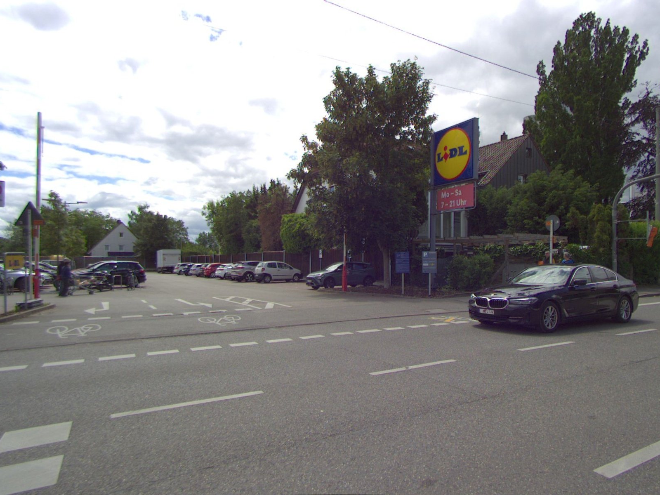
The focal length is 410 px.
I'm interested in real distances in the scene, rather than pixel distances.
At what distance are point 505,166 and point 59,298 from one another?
30653 millimetres

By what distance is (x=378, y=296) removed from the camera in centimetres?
1519

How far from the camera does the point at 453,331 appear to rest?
27.9 ft

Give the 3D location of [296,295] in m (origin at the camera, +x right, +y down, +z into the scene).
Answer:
(-1.35, 1.88, 16.55)

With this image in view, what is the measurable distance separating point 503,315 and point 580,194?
17071mm

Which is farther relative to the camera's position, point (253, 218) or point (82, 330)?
point (253, 218)

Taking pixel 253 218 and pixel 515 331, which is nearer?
pixel 515 331

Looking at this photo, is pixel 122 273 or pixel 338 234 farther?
pixel 122 273

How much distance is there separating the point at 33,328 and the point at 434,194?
15.7m

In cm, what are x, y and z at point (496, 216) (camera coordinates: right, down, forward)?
(1117, -201, 2701)

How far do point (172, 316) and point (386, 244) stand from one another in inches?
615

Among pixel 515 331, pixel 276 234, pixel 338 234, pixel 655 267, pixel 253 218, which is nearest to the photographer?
pixel 515 331

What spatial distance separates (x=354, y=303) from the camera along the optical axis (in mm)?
12682

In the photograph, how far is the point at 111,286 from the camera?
23.4 m

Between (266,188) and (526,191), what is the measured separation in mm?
24269

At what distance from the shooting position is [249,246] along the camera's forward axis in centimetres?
4360

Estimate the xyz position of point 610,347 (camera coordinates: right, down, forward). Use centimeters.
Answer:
(473, 161, 669)

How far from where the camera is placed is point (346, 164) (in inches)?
670

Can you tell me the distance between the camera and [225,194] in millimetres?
46373

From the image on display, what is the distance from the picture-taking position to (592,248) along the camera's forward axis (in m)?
20.8

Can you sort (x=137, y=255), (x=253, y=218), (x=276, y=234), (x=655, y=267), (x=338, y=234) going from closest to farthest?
(x=338, y=234)
(x=655, y=267)
(x=276, y=234)
(x=253, y=218)
(x=137, y=255)

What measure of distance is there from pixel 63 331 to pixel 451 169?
15.1 meters

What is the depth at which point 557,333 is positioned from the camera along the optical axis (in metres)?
7.91
